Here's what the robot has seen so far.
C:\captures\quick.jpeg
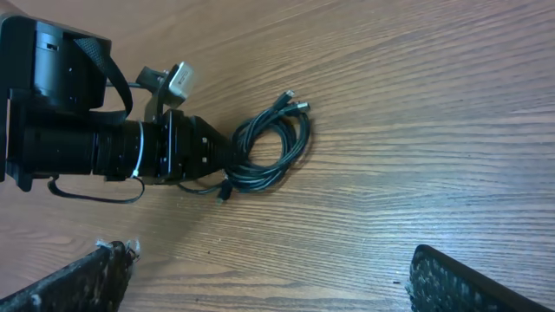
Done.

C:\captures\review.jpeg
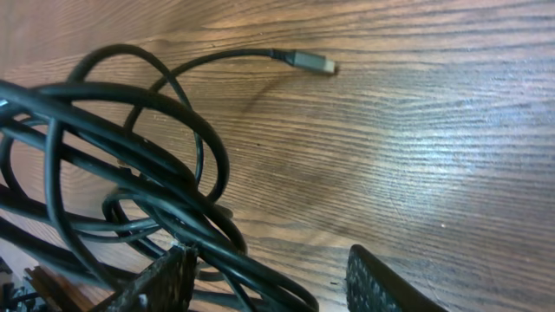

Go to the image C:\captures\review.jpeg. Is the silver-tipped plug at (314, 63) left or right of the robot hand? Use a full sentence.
To reach the silver-tipped plug at (314, 63), the hand has to go right.
